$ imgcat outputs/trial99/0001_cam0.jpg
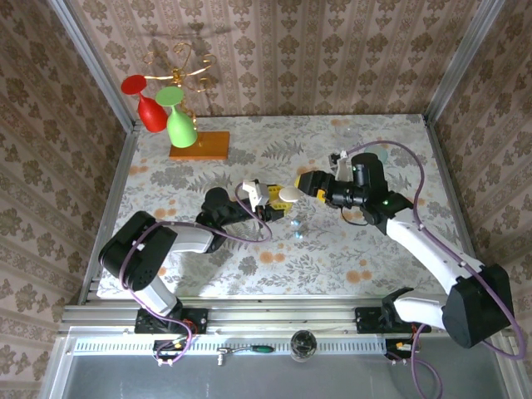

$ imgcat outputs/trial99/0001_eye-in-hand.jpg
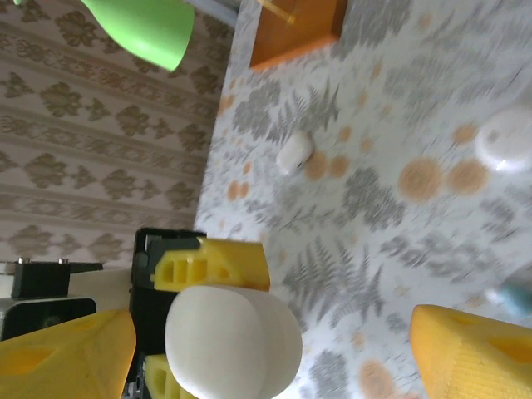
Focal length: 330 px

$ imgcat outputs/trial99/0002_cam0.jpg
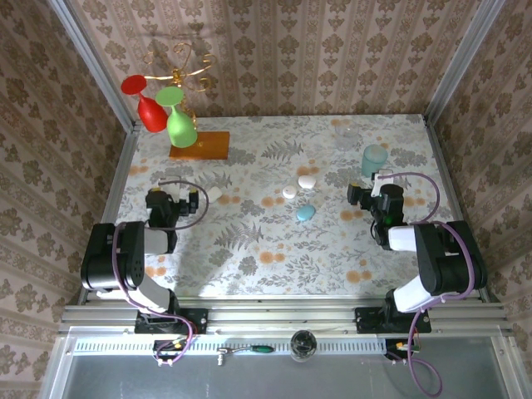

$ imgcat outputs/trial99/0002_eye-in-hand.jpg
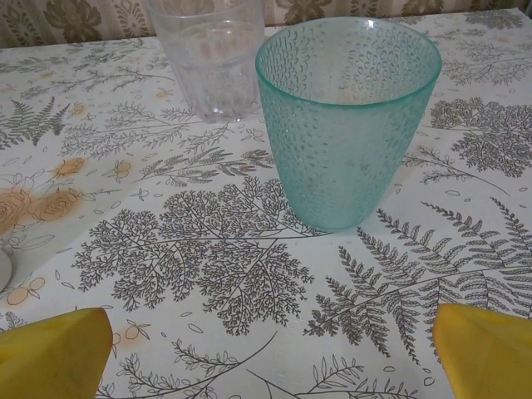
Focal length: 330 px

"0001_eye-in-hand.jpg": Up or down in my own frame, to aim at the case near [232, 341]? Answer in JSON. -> {"value": "down"}
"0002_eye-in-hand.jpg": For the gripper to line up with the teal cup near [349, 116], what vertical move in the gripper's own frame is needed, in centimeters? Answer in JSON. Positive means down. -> {"down_cm": -4.9}
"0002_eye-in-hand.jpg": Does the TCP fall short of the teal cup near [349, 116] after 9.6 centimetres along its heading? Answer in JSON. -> {"value": false}
